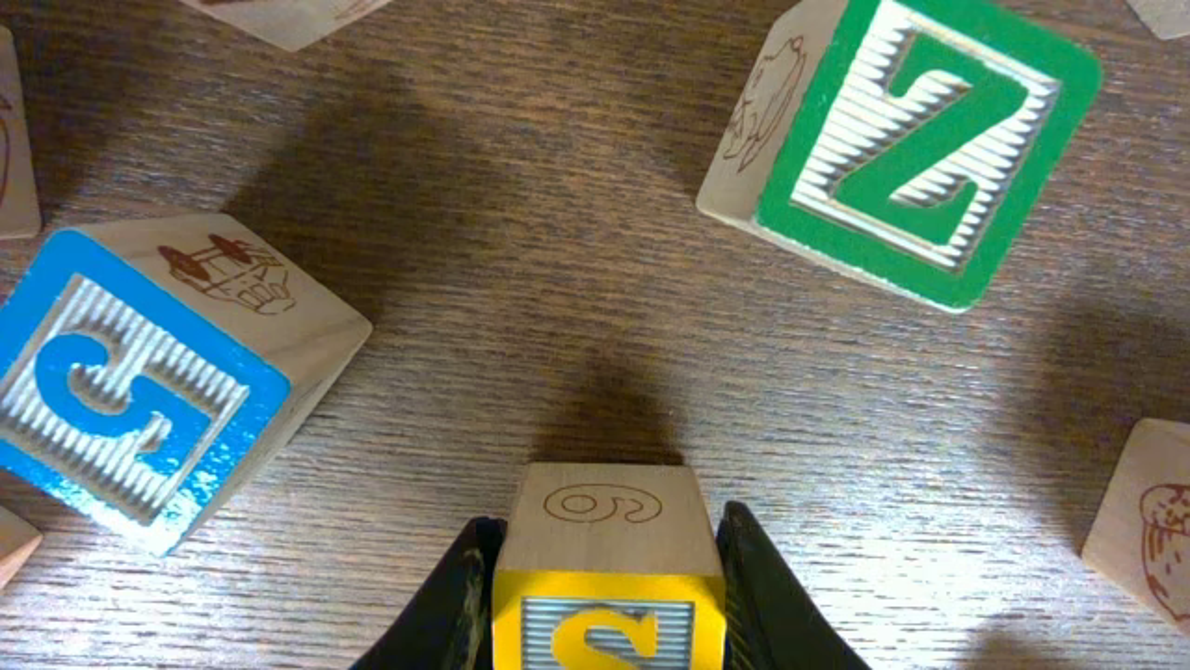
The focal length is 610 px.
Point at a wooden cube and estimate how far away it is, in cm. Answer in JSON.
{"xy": [608, 596], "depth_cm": 7.7}
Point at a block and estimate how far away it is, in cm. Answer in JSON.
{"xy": [179, 343], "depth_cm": 6.8}
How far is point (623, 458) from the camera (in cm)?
10.6
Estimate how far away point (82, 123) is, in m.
0.089
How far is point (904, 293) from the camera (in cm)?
7.0
